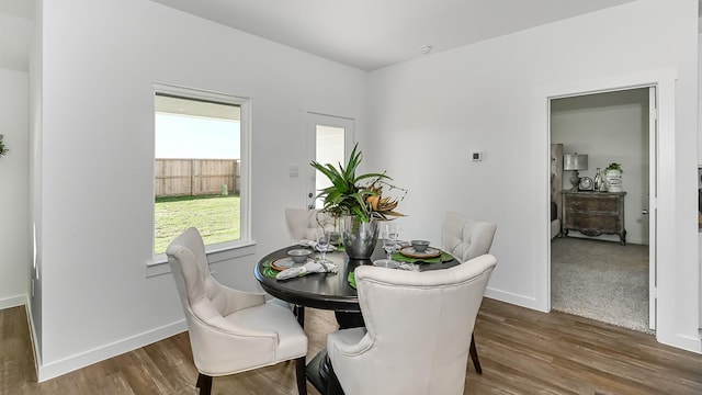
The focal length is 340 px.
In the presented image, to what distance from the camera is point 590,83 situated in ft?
9.80

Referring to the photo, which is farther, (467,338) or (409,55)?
(409,55)

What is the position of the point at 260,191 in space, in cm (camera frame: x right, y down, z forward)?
(-93, -6, 355)

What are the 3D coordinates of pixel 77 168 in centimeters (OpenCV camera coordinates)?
(-192, -20, 242)

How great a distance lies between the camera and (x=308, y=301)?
1594 mm

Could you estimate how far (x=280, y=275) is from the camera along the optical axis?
5.88 ft

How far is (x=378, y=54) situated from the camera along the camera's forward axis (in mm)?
4035

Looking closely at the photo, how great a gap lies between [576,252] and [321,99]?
489 cm

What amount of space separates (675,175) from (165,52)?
161 inches

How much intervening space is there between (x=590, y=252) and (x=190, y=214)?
19.9ft

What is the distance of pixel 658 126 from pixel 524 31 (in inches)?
56.7

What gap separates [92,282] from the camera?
2.51m

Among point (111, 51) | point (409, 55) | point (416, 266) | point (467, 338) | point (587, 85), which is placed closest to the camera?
point (467, 338)

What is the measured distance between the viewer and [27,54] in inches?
132

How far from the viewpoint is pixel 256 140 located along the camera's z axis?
348cm

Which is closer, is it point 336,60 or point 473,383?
point 473,383

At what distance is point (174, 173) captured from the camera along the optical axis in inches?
120

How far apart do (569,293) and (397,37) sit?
3321 millimetres

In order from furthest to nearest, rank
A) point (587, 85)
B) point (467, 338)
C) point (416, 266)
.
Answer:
point (587, 85)
point (416, 266)
point (467, 338)

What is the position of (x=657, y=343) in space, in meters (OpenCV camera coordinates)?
(2.36, 1.13, 2.65)

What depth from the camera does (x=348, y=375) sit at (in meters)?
1.46

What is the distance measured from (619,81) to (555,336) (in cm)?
216

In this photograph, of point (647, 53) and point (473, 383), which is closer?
point (473, 383)
